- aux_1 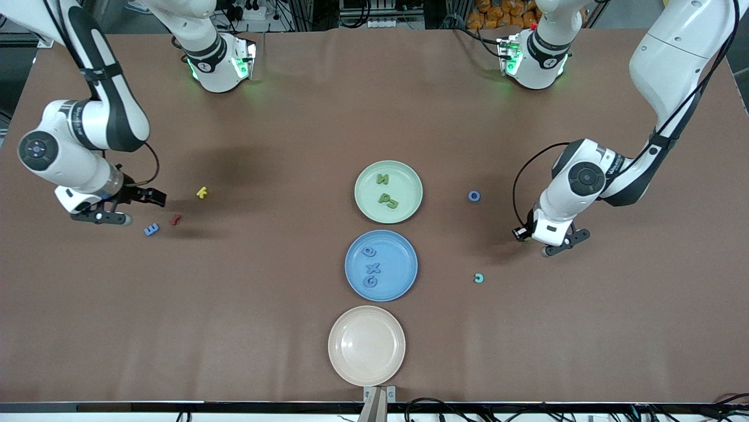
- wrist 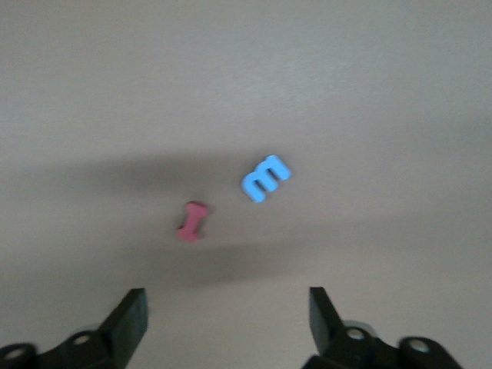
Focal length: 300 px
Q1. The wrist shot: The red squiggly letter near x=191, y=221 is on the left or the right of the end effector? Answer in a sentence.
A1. To center on the red squiggly letter near x=191, y=221, the arm must translate left.

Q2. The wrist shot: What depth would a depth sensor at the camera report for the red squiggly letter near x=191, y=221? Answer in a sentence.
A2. Looking through the camera, the red squiggly letter near x=191, y=221 is about 0.242 m away.

